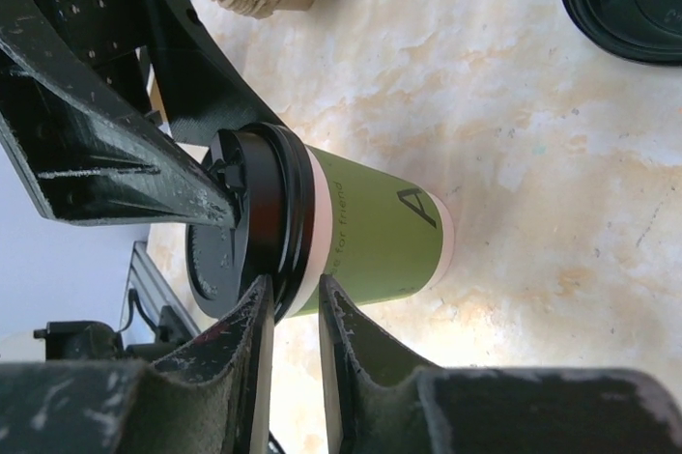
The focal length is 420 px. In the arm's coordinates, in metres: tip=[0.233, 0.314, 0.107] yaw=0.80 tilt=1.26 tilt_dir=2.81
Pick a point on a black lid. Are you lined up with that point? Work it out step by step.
Black lid: at (656, 26)
Going straight down, the gripper lands at: (300, 282)
Offset right in the image: about 0.092 m
Offset up in the image: about 0.091 m
Image right, in the arm's axes = (cos(yaw), sin(yaw)) = (cos(0.80), sin(0.80)) = (0.697, 0.717)
Image up, in the arm's axes = (-sin(yaw), cos(yaw)) = (-0.717, 0.697)
Move = offset right * image right + offset up * image up = 0.092 * (0.697, 0.717) + 0.091 * (-0.717, 0.697) = (-0.001, 0.129) m
New position = tip + move = (0.233, 0.314) + (-0.001, 0.129) = (0.232, 0.443) m
Length of the move = sqrt((-0.001)^2 + 0.129^2) = 0.129 m
Lined up (within 0.02 m)? 0.129 >= 0.02, so no
